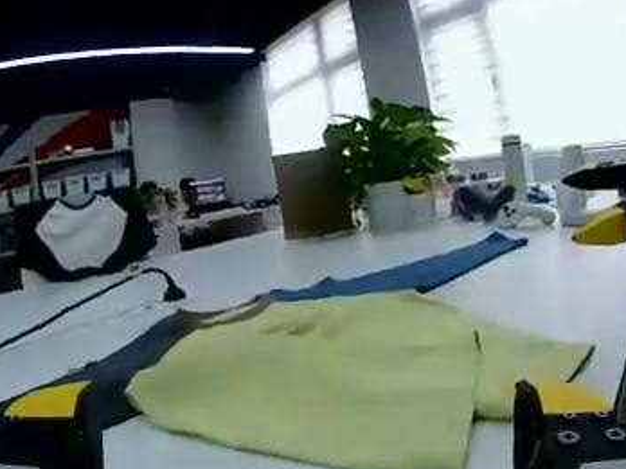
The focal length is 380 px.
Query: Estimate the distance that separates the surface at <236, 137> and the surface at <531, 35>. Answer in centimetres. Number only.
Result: 416.6
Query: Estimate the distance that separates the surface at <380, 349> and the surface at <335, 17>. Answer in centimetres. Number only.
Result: 368.4
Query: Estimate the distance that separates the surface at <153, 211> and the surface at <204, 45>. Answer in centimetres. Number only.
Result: 194.9
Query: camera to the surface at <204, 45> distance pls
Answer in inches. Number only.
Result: 142.1
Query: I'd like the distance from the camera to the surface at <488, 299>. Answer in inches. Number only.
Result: 15.3
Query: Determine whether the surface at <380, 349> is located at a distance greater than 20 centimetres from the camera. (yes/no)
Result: Yes.
